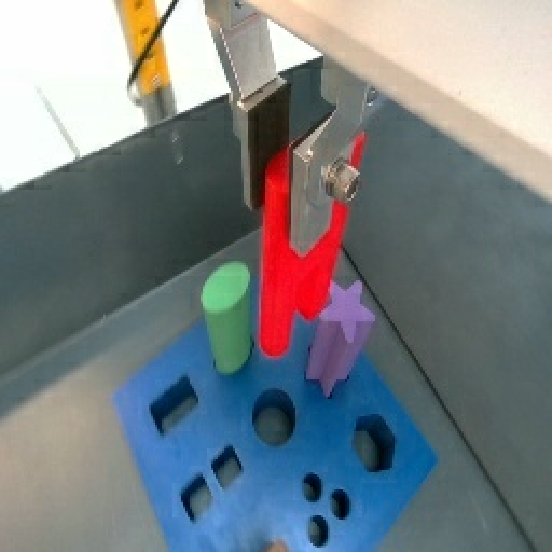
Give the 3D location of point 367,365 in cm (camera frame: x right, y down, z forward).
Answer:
(10.2, 7.0, 35.2)

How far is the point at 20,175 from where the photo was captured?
0.366m

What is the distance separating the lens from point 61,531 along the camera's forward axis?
0.324m

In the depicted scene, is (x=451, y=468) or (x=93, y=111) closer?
(x=451, y=468)

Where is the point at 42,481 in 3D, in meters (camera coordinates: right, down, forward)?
(-0.232, 0.158, 0.340)

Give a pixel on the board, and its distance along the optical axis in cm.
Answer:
(190, 443), 31.4 cm

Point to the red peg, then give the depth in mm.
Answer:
(287, 298), 181 mm

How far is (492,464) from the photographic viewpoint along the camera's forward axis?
349mm

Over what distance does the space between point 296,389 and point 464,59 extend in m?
0.301

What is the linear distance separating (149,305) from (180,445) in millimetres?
161

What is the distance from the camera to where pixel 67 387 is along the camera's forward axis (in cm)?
38.0

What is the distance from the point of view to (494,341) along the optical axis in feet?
1.153

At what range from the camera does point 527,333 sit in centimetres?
33.5

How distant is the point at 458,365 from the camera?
14.69 inches

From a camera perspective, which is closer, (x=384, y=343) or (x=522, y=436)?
(x=522, y=436)

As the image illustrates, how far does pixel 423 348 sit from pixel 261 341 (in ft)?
0.868

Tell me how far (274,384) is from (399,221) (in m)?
0.221

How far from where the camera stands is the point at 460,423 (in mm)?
370

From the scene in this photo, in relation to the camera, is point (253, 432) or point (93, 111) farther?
point (93, 111)
